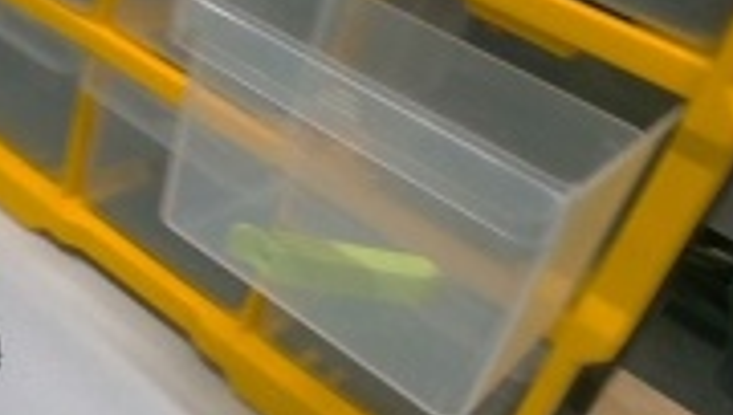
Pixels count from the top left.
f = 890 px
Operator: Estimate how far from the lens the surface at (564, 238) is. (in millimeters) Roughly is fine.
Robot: Depth: 226 millimetres.
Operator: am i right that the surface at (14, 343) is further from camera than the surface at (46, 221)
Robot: no
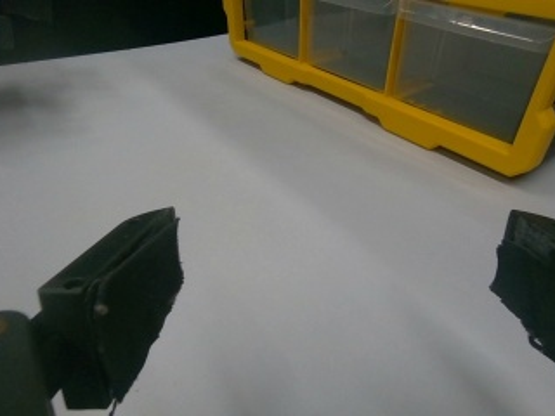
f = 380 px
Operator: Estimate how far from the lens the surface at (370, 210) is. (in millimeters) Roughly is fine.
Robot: Depth: 245 millimetres.
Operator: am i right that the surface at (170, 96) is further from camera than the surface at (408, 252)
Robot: yes
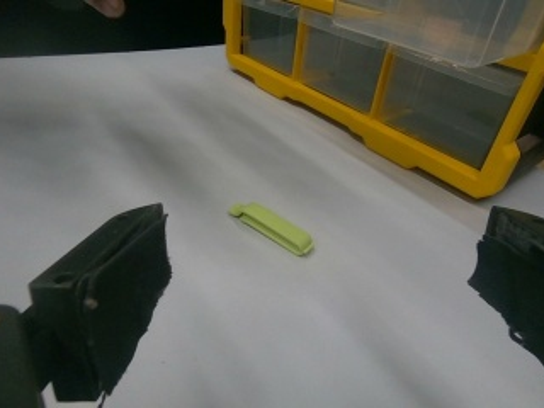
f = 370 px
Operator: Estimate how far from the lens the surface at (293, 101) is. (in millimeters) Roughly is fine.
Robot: Depth: 458 millimetres.
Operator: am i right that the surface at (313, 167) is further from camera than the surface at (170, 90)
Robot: no
